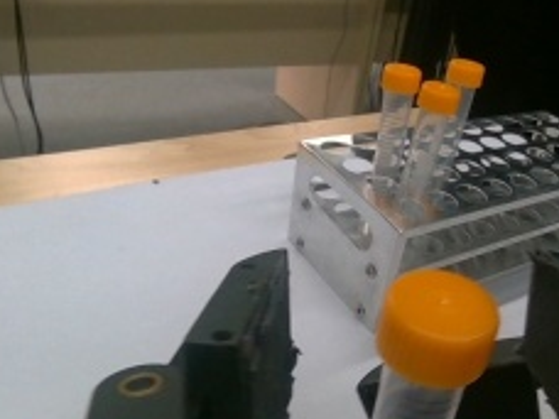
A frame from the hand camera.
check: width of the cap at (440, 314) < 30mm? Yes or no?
Yes

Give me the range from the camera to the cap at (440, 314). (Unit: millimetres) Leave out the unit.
93

